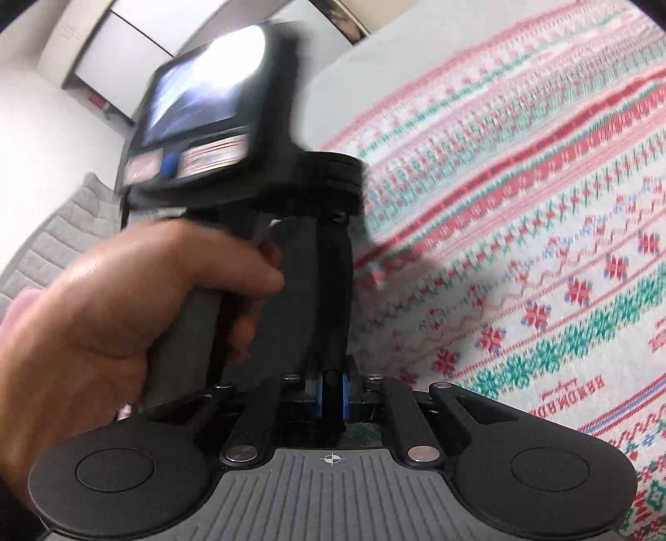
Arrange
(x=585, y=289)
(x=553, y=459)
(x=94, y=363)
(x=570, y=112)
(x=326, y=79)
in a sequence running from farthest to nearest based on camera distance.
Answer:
(x=326, y=79), (x=570, y=112), (x=585, y=289), (x=94, y=363), (x=553, y=459)

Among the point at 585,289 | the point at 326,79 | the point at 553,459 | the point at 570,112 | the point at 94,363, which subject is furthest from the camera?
the point at 326,79

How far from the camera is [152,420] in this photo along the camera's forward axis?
0.065 metres

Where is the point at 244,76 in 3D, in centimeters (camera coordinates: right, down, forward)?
(-3.6, -8.4, 10.0)

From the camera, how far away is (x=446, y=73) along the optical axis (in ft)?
1.127

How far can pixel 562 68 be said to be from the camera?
19.4cm

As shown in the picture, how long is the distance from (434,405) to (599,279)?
0.407 feet

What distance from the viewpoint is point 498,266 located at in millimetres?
172

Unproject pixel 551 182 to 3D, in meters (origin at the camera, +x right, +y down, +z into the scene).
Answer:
(0.146, -0.073, 0.167)

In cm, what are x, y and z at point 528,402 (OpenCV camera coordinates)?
(9.3, 5.4, 12.5)

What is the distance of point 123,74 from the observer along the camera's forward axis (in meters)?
1.362

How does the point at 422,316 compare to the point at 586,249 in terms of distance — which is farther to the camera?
the point at 422,316

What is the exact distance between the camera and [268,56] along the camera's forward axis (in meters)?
0.098

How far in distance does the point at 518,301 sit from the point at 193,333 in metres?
0.161

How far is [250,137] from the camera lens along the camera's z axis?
9.7cm

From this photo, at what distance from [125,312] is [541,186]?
23.9cm

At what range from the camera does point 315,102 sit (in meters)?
0.719

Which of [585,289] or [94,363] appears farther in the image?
[585,289]

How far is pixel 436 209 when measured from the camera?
232 mm

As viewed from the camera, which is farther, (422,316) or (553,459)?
(422,316)

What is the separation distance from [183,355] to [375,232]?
0.197 meters

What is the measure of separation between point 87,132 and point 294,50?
2.334 m

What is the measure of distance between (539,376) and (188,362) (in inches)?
6.27
